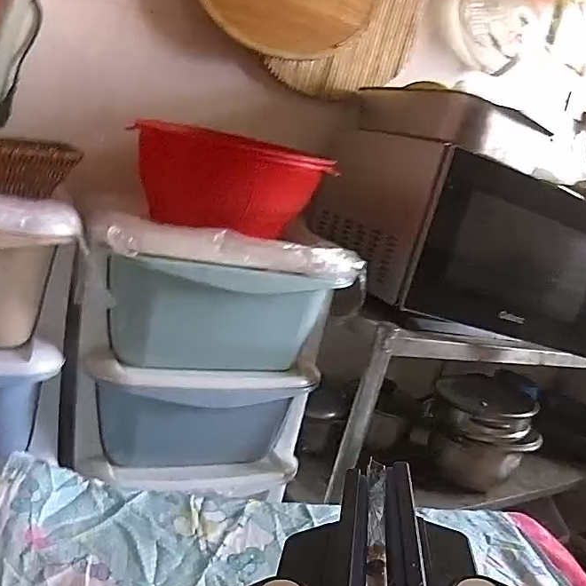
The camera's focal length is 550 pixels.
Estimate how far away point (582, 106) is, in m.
1.384
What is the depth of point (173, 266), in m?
0.572
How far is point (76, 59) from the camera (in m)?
0.688
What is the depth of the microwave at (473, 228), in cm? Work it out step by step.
Actual size ≈ 25.6 cm
Edges: (438, 320), (499, 163)
Apparent size = sqrt((499 - 438)^2 + (320 - 163)^2) = 168 px
Distance from the camera = focal length * actual size / apparent size = 550 * 25.6 / 168 = 83.8 cm
